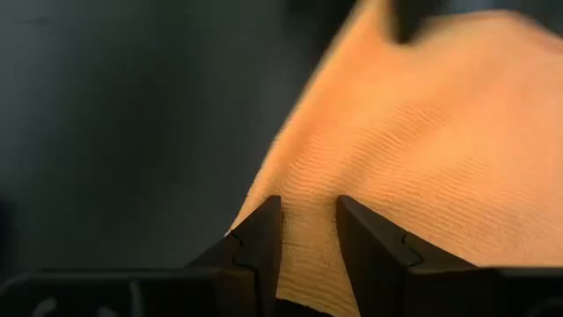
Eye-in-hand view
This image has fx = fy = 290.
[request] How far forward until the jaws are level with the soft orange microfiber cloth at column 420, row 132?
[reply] Approximately 1.5 cm.
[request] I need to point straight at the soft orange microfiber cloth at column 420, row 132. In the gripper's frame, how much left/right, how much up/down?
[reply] To center the soft orange microfiber cloth at column 420, row 132 on the tool axis, the gripper moves 4.5 cm right and 2.7 cm up.
